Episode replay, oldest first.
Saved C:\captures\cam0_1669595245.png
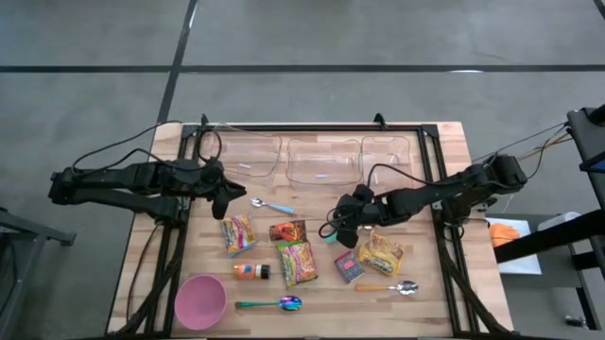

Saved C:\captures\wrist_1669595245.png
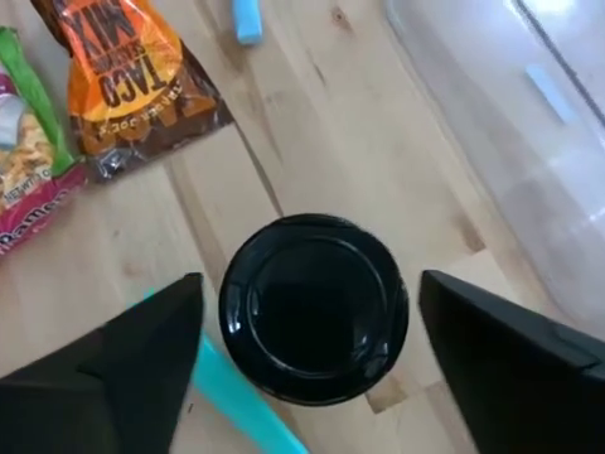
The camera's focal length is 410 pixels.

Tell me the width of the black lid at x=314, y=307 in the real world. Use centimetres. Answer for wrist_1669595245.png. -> 4.3
